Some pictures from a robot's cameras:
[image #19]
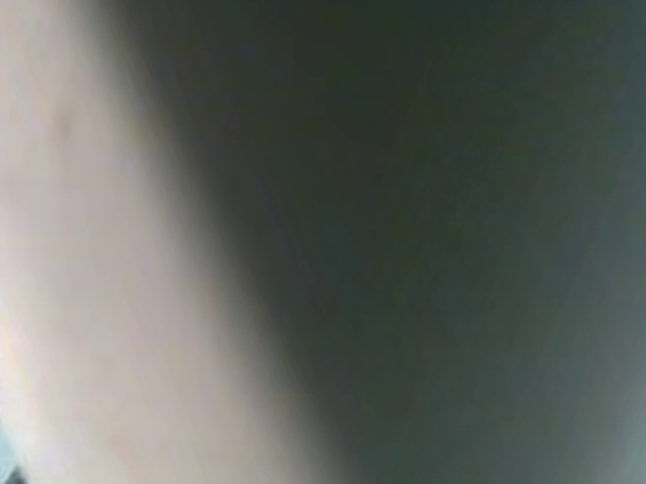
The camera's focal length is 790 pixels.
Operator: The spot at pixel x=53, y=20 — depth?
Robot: From the look of it, the spot at pixel x=53, y=20 is 53 mm from the camera.
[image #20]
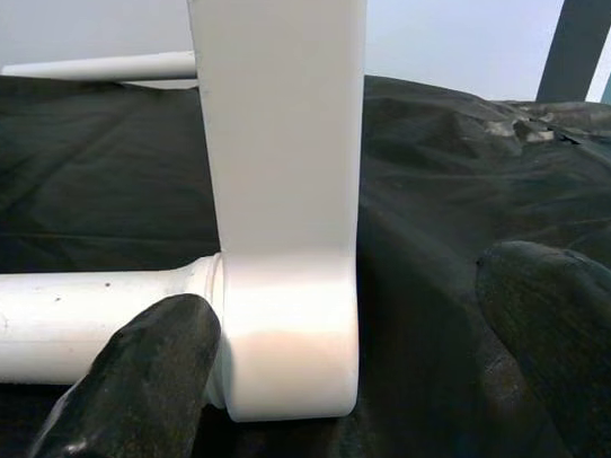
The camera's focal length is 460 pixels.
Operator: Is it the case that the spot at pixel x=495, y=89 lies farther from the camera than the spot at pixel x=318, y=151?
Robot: Yes.
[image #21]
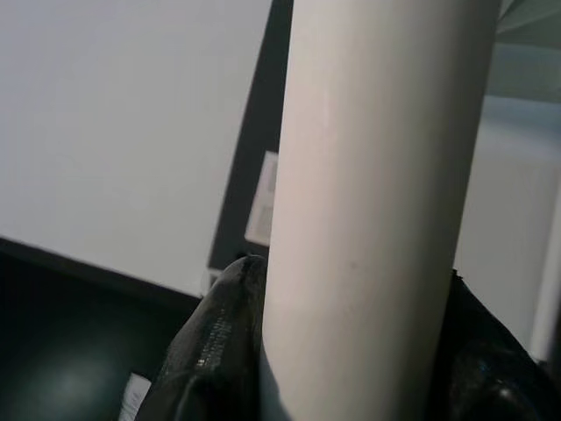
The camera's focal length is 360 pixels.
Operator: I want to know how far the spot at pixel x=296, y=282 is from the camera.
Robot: Seen from the camera, the spot at pixel x=296, y=282 lies at a depth of 61 mm.
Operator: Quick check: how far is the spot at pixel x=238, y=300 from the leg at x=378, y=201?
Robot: Going straight from the spot at pixel x=238, y=300 to the leg at x=378, y=201 covers 32 mm.
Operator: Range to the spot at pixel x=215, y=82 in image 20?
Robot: The range from the camera to the spot at pixel x=215, y=82 in image 20 is 93 mm.
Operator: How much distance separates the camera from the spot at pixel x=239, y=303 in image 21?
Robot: From the lens, the spot at pixel x=239, y=303 in image 21 is about 68 mm away.
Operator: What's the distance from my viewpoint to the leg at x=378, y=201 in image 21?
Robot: The distance from the camera to the leg at x=378, y=201 in image 21 is 57 mm.
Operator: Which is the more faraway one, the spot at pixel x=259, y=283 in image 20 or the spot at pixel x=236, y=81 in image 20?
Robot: Looking at the spot at pixel x=259, y=283 in image 20 and the spot at pixel x=236, y=81 in image 20, the one further back is the spot at pixel x=259, y=283 in image 20.
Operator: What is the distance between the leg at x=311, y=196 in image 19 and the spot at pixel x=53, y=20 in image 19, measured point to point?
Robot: As the crow flies, the leg at x=311, y=196 in image 19 to the spot at pixel x=53, y=20 in image 19 is 22 mm.
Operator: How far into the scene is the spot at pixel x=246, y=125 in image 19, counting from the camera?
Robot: The photo places the spot at pixel x=246, y=125 in image 19 at a depth of 55 mm.
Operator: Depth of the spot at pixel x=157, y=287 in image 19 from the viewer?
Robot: The z-distance from the camera to the spot at pixel x=157, y=287 in image 19 is 58 mm.
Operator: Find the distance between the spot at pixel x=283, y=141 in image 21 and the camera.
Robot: The spot at pixel x=283, y=141 in image 21 sits 65 mm from the camera.
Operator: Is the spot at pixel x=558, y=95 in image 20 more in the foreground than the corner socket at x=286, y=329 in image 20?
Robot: No.
